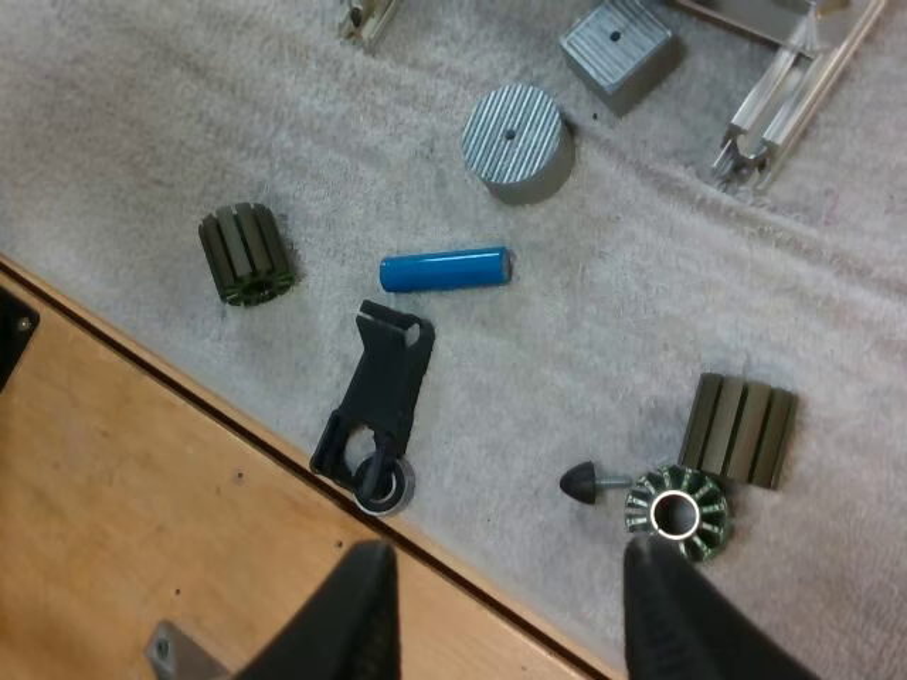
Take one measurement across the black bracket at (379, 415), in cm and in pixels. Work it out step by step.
Actual size ≈ 9.4 cm
Opposite edges: (354, 498), (412, 314)
Apparent size = √((412 − 354)² + (498 − 314)²) = 193 px
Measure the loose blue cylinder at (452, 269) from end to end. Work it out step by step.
Actual size ≈ 6.7 cm
Opposite edges: (378, 276), (511, 265)
Apparent size = √((511 − 378)² + (276 − 265)²) = 133 px
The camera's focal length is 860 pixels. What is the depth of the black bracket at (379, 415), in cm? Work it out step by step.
Distance from the camera = focal length × actual size / apparent size = 860 × 9.4 / 193 = 41.9 cm
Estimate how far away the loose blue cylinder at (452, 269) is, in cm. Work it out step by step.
Distance from the camera = focal length × actual size / apparent size = 860 × 6.7 / 133 = 43.3 cm
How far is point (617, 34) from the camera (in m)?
0.397
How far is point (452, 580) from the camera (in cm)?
41.0
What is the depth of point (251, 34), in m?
0.505
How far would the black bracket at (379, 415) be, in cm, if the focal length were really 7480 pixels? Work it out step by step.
Distance from the camera = focal length × actual size / apparent size = 7480 × 9.4 / 193 = 364.3 cm
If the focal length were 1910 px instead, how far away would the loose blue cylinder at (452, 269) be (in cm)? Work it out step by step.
Distance from the camera = focal length × actual size / apparent size = 1910 × 6.7 / 133 = 96.2 cm
